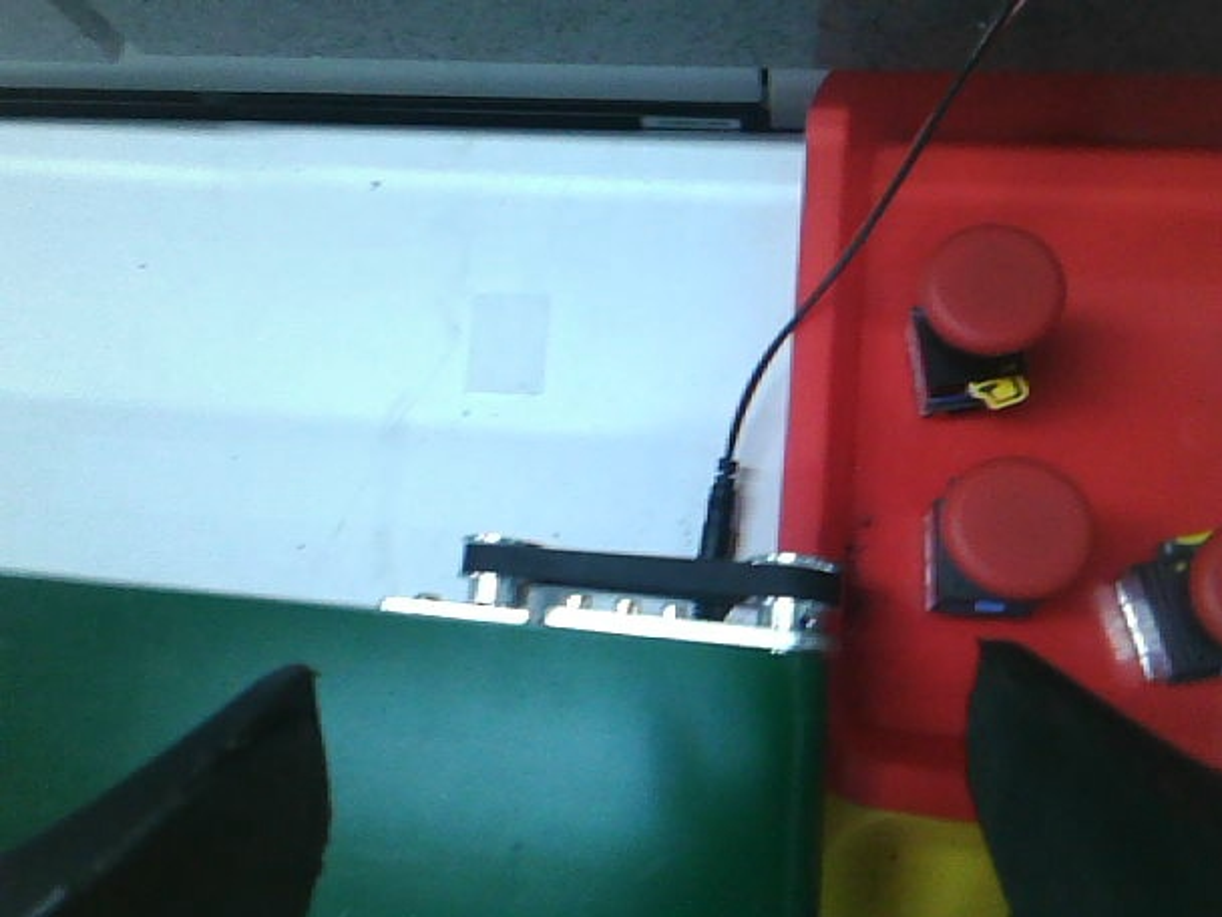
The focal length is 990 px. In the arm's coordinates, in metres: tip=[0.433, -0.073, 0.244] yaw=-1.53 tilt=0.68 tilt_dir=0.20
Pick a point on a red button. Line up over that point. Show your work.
Red button: at (993, 290)
Where the gripper would land: (733, 755)
Error right in the image ≈ 0.077 m
Error up in the image ≈ 0.118 m
Image right, in the arm's axes = (cos(yaw), sin(yaw)) = (cos(-1.53), sin(-1.53)) = (0.041, -0.999)
Image up, in the arm's axes = (-sin(yaw), cos(yaw)) = (0.999, 0.041)
Move = error right × image right + error up × image up = 0.077 × (0.041, -0.999) + 0.118 × (0.999, 0.041) = (0.121, -0.072) m
Goal = tip + move = (0.433, -0.073) + (0.121, -0.072) = (0.554, -0.145) m
Length of the move = √(0.121² + (-0.072)²) = 0.141 m
Already lined up (within 0.02 m)? 0.141 ≥ 0.02, so no
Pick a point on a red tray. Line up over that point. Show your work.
Red tray: at (1150, 179)
Where the gripper would land: (733, 755)
Error right in the image ≈ 0.149 m
Error up in the image ≈ 0.187 m
Image right, in the arm's axes = (cos(yaw), sin(yaw)) = (cos(-1.53), sin(-1.53)) = (0.041, -0.999)
Image up, in the arm's axes = (-sin(yaw), cos(yaw)) = (0.999, 0.041)
Move = error right × image right + error up × image up = 0.149 × (0.041, -0.999) + 0.187 × (0.999, 0.041) = (0.193, -0.141) m
Goal = tip + move = (0.433, -0.073) + (0.193, -0.141) = (0.626, -0.214) m
Length of the move = √(0.193² + (-0.141)²) = 0.239 m
Already lined up (within 0.02 m)? 0.239 ≥ 0.02, so no
